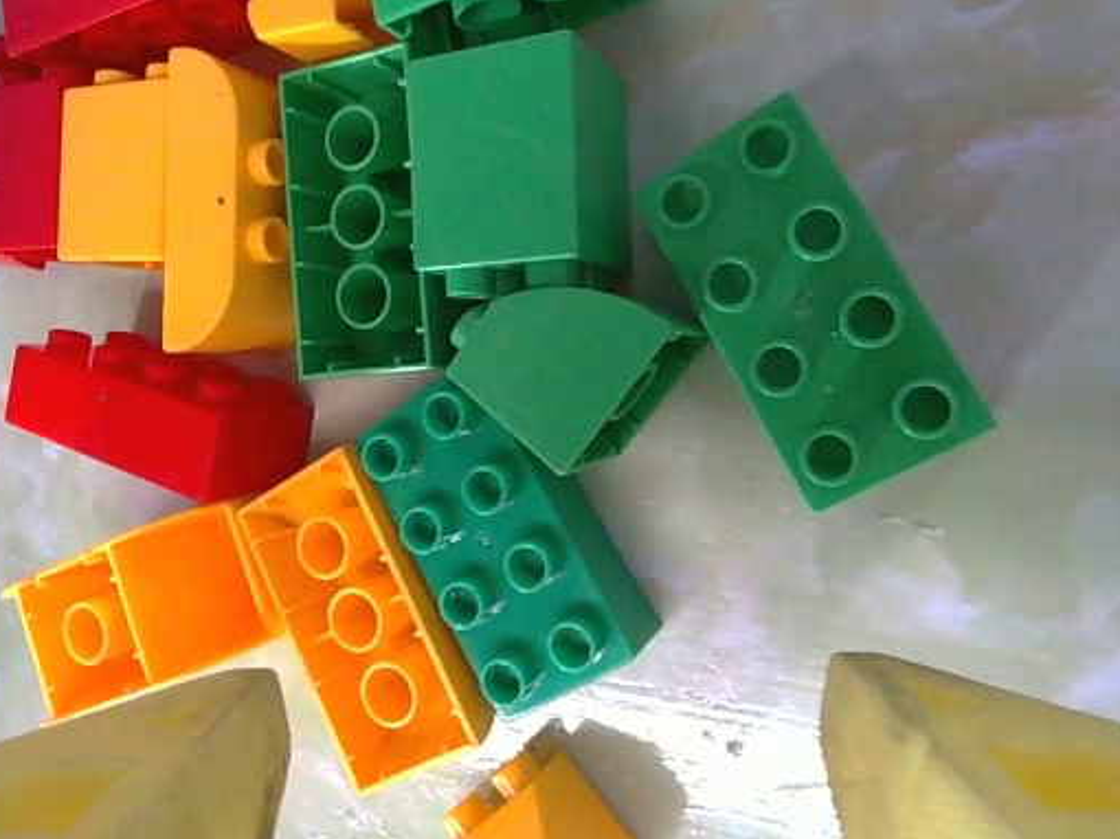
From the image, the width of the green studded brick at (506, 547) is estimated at 3.5cm.
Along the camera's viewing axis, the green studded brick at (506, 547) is 16.1cm out.
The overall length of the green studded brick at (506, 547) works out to 6.2cm.
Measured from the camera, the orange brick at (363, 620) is 17.5cm away.
